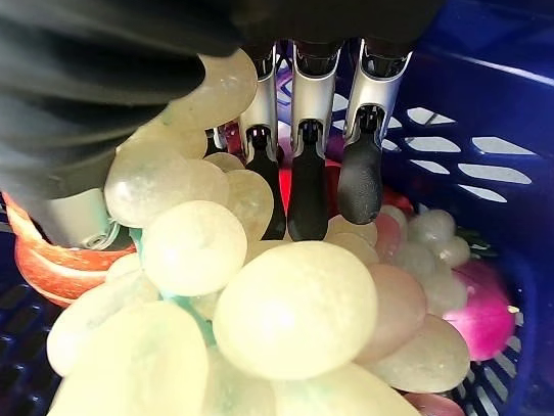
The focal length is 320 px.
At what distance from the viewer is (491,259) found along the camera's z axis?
7.40 inches

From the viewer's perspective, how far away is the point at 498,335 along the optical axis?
177 mm

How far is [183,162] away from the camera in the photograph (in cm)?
7.4

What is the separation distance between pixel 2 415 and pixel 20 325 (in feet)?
0.248

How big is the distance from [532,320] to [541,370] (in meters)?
0.026

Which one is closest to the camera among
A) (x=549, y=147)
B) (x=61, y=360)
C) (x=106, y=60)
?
(x=106, y=60)

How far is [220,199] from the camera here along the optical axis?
3.15 inches

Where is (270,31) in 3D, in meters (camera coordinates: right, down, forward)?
(-0.001, -0.039, 0.074)

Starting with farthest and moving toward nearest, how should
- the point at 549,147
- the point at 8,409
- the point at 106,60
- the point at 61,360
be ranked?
the point at 8,409 → the point at 549,147 → the point at 61,360 → the point at 106,60

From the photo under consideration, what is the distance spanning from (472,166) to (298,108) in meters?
0.089

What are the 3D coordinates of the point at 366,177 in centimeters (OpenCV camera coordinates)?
(3.3, -1.1, 12.0)

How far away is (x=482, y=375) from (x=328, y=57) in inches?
8.28

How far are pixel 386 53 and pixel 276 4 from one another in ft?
0.181

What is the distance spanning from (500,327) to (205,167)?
0.186 meters

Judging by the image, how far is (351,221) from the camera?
0.402 ft

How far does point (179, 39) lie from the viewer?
0.050 meters

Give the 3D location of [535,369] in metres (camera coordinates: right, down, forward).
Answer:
(0.129, 0.081, 0.160)

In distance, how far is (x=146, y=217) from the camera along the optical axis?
70 millimetres

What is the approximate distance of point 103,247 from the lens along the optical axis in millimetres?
82

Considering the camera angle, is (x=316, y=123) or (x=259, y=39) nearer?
(x=259, y=39)

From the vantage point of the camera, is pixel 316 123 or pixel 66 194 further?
pixel 316 123

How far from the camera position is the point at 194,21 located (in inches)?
1.97

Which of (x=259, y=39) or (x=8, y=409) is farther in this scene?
(x=8, y=409)
